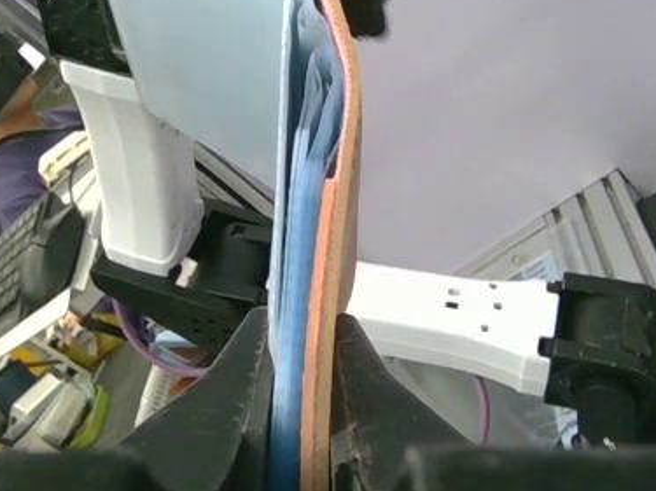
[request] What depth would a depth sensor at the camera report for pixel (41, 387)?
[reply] 149.8 inches
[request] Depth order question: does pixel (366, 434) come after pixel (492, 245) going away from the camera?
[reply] Nope
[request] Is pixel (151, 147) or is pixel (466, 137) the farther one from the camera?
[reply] Pixel (466, 137)
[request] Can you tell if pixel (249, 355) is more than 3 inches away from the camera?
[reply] Yep
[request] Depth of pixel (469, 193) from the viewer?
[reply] 31.7 inches
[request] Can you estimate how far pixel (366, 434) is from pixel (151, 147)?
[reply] 14.3 inches
